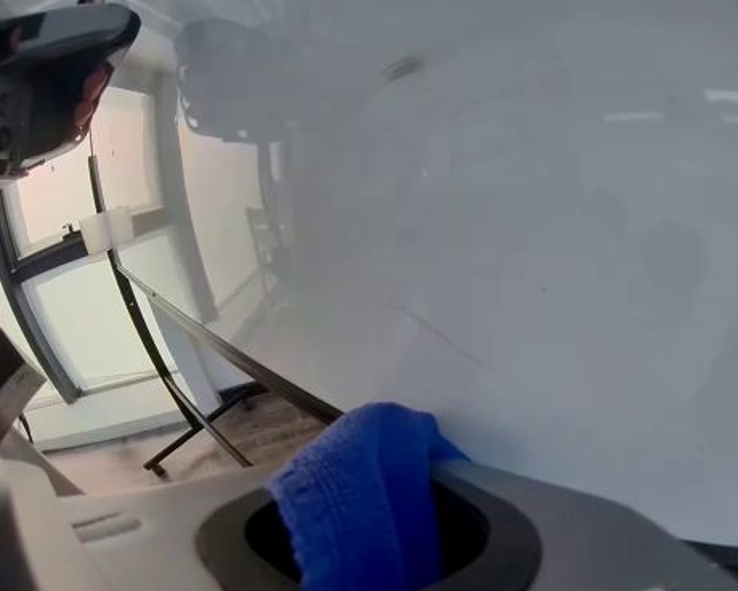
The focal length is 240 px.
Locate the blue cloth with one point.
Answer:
(358, 538)

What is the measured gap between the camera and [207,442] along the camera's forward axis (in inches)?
34.90

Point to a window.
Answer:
[82,305]

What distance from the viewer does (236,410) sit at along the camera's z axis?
3.395ft

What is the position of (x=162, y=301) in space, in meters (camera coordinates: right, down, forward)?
(-0.294, 0.000, 0.288)

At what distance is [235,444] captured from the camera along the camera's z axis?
877 mm

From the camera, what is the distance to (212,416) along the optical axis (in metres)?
0.894

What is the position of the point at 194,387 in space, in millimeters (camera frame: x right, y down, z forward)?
(-834, 418, 956)

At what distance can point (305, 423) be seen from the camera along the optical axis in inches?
39.34

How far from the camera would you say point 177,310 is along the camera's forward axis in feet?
0.881

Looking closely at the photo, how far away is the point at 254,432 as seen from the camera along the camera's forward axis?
3.074 feet

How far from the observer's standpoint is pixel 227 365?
3.370 ft

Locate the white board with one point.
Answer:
(579,209)
